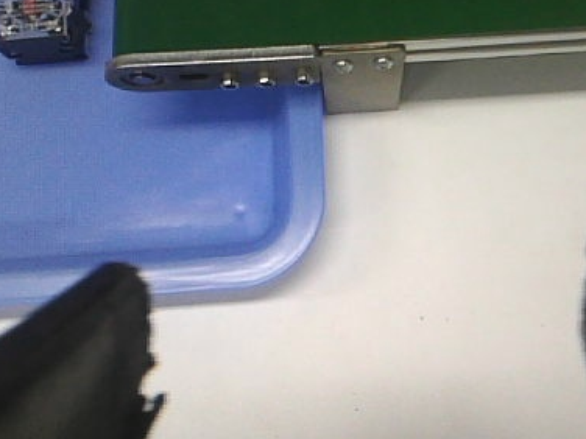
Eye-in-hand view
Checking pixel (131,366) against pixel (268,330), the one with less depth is pixel (131,366).
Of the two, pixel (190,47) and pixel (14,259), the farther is pixel (14,259).
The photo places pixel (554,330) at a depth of 12.8 inches.
